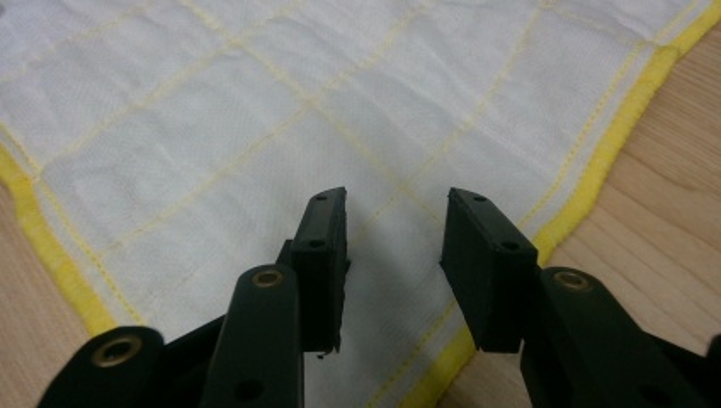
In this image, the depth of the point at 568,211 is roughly 4.6 inches.
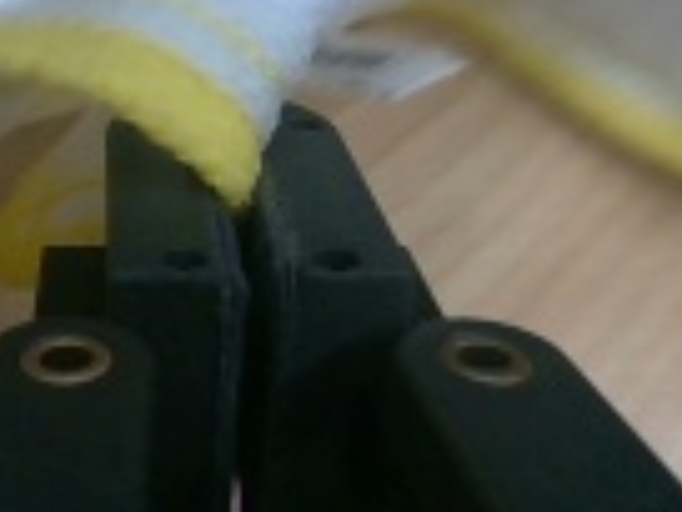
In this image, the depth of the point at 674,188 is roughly 7.2 inches.
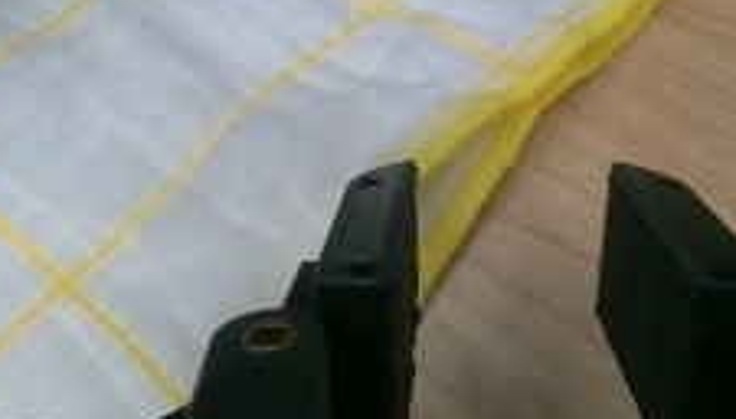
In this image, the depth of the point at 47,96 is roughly 5.8 inches.
